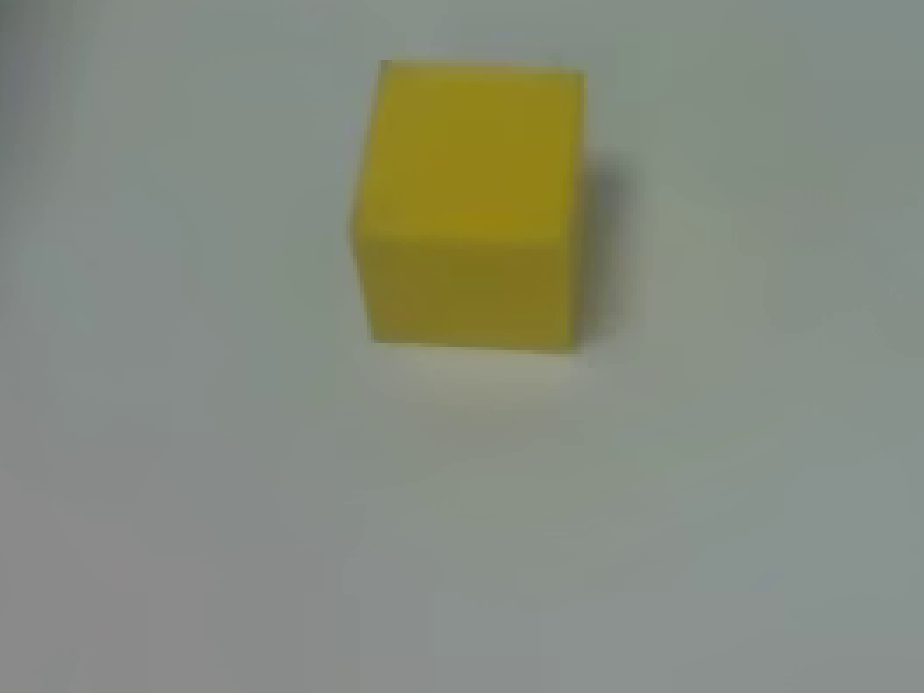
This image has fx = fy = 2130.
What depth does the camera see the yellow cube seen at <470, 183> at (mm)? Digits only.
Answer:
385
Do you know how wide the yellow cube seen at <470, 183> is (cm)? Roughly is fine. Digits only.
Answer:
4
